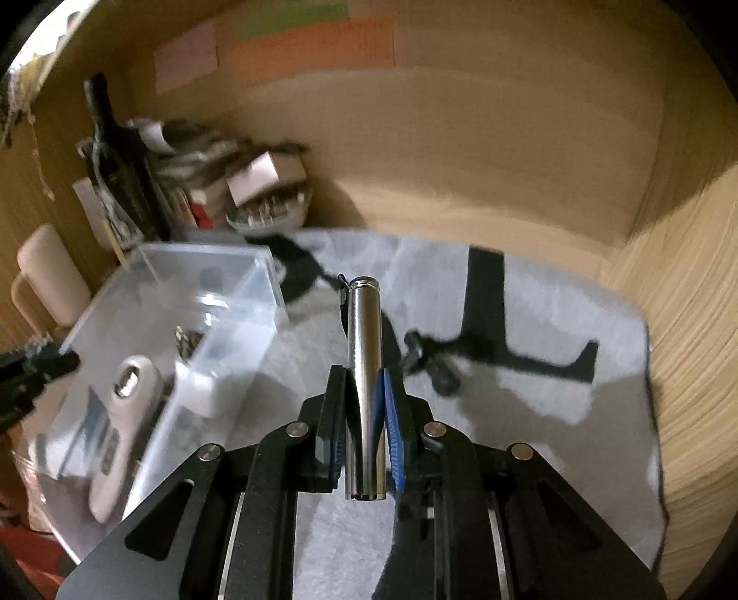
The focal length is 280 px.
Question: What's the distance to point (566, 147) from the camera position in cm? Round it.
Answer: 21 cm.

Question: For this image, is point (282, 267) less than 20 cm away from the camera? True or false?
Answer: False.

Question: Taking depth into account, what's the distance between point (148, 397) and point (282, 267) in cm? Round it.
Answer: 19 cm.

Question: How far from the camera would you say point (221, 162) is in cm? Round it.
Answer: 28 cm.

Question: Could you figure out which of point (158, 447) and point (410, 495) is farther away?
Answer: Point (158, 447).

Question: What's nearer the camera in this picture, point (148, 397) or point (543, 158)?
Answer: Point (148, 397).

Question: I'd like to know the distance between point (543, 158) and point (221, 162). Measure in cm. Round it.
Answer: 37 cm.

